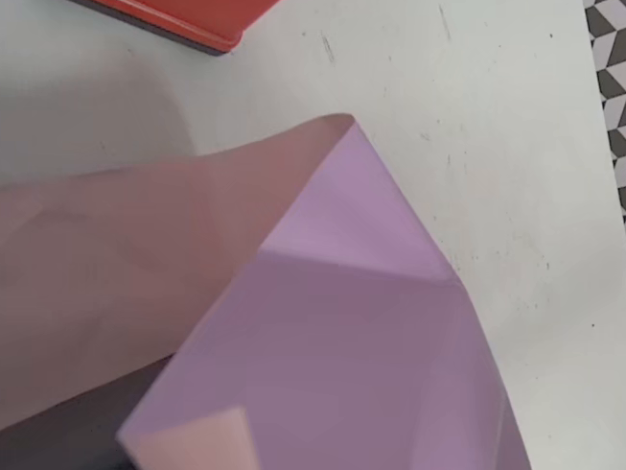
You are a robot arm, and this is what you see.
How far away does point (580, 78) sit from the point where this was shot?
Around 19.6 in
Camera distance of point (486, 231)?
Around 14.4 in
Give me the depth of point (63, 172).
Around 7.6 in
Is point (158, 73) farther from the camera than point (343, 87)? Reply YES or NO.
NO
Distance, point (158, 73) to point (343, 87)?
Around 3.7 in
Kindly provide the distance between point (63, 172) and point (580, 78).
Around 16.8 in
